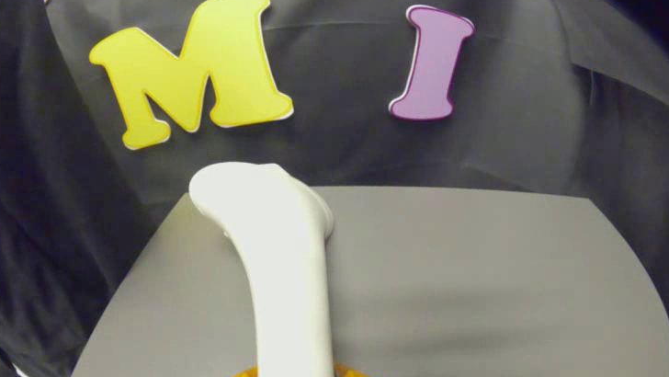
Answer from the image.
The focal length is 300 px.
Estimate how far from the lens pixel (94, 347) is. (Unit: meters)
0.121 m.

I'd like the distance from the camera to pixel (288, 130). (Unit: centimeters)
59.9 cm.

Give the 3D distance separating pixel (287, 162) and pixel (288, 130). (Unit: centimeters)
8.7 cm.

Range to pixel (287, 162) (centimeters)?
64.4 cm.

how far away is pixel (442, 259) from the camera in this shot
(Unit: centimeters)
18.5 cm.

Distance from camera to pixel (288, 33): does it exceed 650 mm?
No.

